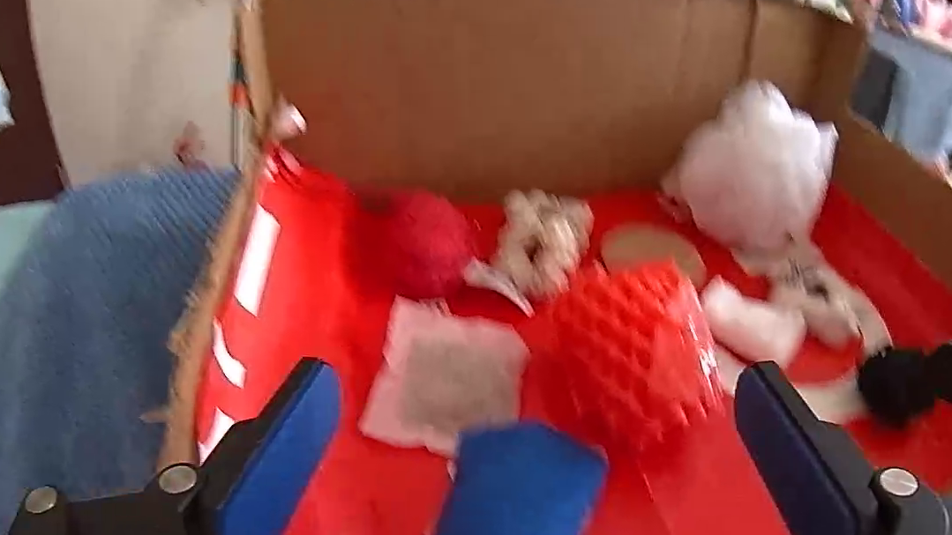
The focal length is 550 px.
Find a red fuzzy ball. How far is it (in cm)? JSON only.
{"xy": [412, 234], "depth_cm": 25.5}
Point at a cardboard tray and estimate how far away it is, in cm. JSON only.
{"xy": [505, 53], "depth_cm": 27.9}
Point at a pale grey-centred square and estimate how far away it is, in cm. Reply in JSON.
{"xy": [447, 383], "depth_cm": 20.5}
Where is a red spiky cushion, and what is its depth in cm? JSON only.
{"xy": [633, 352], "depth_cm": 17.7}
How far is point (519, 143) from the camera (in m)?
0.309
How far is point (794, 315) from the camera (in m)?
0.231
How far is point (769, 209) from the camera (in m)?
0.275
